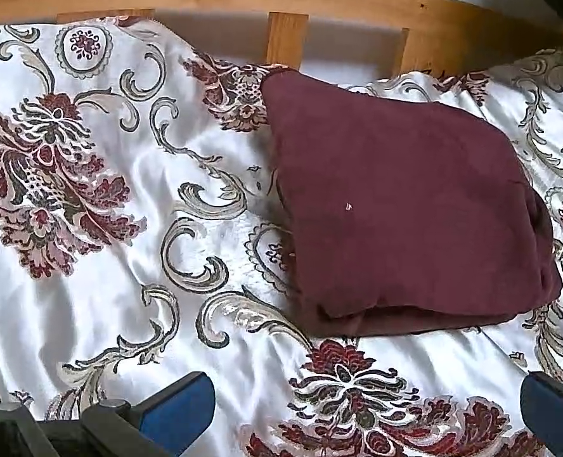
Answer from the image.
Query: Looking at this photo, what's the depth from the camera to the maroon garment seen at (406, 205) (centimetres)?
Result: 39.5cm.
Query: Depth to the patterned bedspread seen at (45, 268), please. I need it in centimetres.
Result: 28.9cm.
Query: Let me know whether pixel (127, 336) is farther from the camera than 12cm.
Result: Yes.
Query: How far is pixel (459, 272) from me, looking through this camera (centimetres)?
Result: 34.5cm.
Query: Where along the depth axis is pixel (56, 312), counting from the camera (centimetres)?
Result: 27.5cm.
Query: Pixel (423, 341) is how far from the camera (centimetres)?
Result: 31.8cm.
